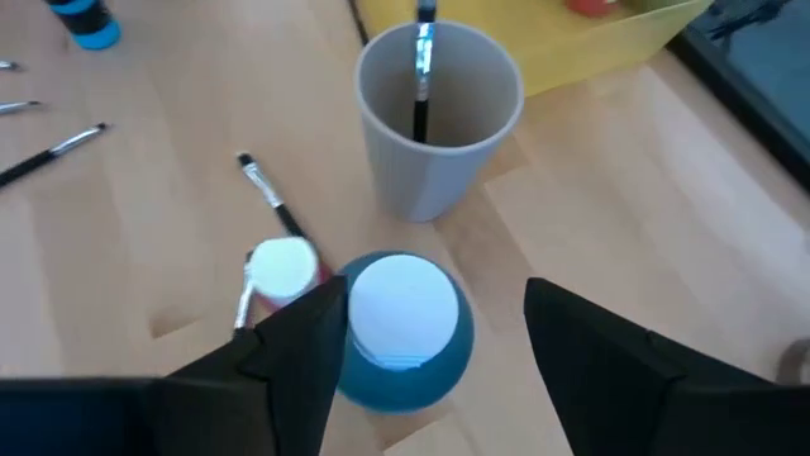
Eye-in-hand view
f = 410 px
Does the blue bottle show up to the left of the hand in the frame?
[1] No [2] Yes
[2]
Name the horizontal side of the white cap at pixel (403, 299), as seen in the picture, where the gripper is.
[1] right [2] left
[1]
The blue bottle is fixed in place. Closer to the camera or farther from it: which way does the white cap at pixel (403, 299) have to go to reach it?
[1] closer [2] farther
[2]
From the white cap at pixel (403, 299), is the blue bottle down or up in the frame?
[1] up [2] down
[1]
